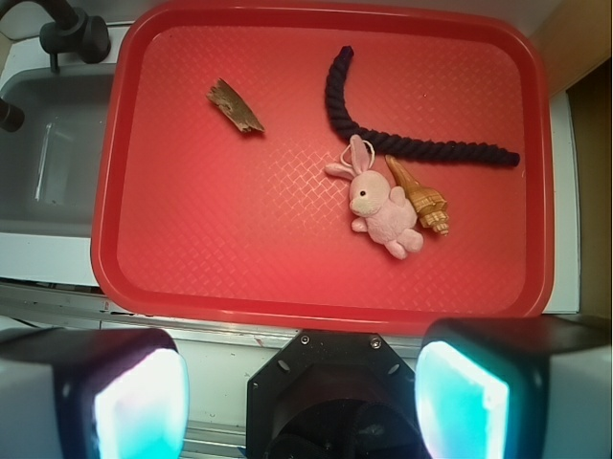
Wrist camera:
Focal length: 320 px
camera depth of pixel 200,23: 302 millimetres
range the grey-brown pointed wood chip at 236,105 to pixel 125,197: 132 millimetres
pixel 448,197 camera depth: 270 millimetres
